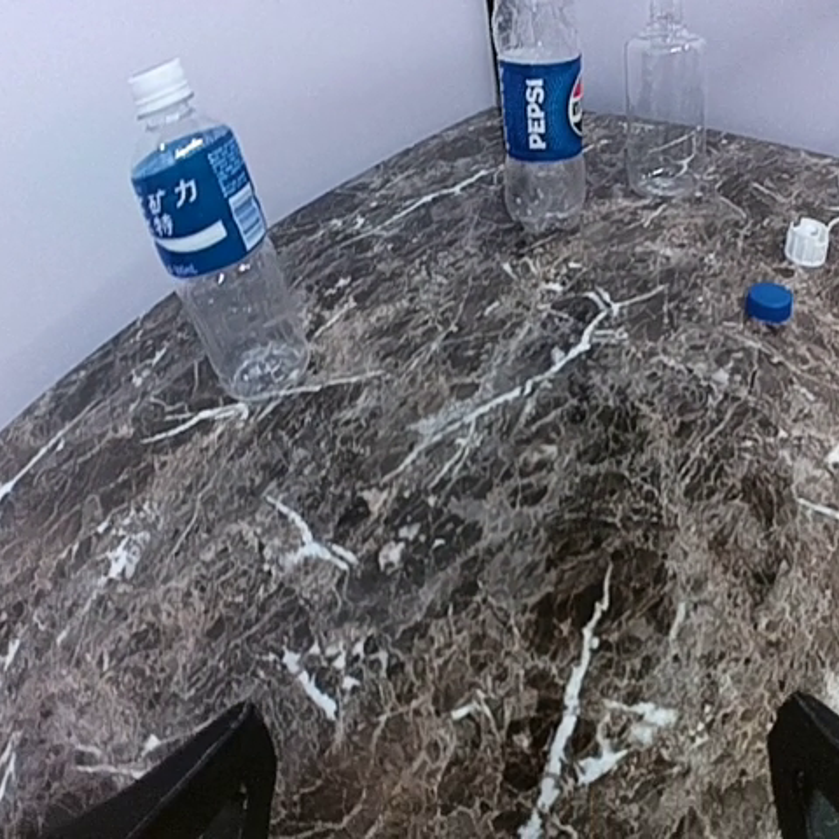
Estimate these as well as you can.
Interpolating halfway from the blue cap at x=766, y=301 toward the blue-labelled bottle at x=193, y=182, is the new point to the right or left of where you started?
left
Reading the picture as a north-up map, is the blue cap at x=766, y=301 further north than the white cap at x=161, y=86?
no
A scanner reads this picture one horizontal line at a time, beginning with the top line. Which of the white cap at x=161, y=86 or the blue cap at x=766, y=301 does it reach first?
the white cap
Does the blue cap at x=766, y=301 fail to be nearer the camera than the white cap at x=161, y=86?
yes
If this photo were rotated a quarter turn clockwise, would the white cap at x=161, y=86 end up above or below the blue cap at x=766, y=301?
above
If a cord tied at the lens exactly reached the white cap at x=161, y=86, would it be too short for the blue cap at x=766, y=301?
yes
